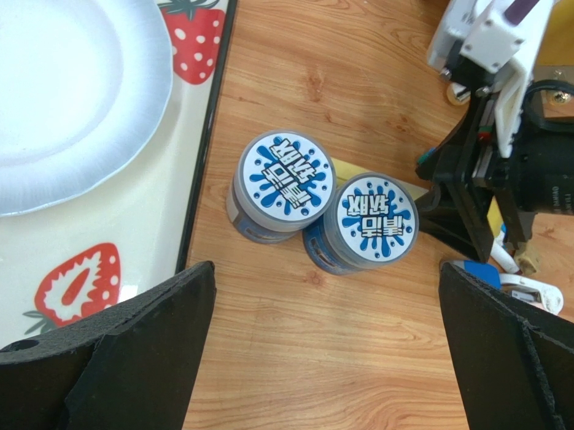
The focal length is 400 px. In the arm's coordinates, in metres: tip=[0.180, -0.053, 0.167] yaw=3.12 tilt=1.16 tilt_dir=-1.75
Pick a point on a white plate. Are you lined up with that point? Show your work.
White plate: at (51, 75)
Spot straight below the gripper: (252, 301)
Offset right in the picture ≈ -0.149 m
Offset up in the picture ≈ 0.144 m
Picture right, in the arm's axes = (cos(yaw), sin(yaw)) = (cos(3.12), sin(3.12)) = (-1.000, 0.022)
Picture up, in the arm's axes = (-sin(yaw), cos(yaw)) = (-0.022, -1.000)
Move = offset right · picture right + offset up · picture up = -0.149 · (-1.000, 0.022) + 0.144 · (-0.022, -1.000) = (0.146, -0.147) m
Target = tip + move = (0.180, -0.053) + (0.146, -0.147) = (0.326, -0.200) m
Length of the move = √(0.146² + (-0.147)²) = 0.207 m
Lined up (within 0.02 m)? 0.207 ≥ 0.02, so no
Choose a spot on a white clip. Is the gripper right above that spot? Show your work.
White clip: at (535, 292)
Spot straight below the gripper: (252, 301)
Offset right in the picture ≈ 0.254 m
Offset up in the picture ≈ 0.016 m
Picture right, in the arm's axes = (cos(yaw), sin(yaw)) = (cos(3.12), sin(3.12)) = (-1.000, 0.022)
Picture up, in the arm's axes = (-sin(yaw), cos(yaw)) = (-0.022, -1.000)
Move = offset right · picture right + offset up · picture up = 0.254 · (-1.000, 0.022) + 0.016 · (-0.022, -1.000) = (-0.254, -0.010) m
Target = tip + move = (0.180, -0.053) + (-0.254, -0.010) = (-0.074, -0.063) m
Length of the move = √((-0.254)² + (-0.010)²) = 0.254 m
Lined up (within 0.02 m)? 0.254 ≥ 0.02, so no
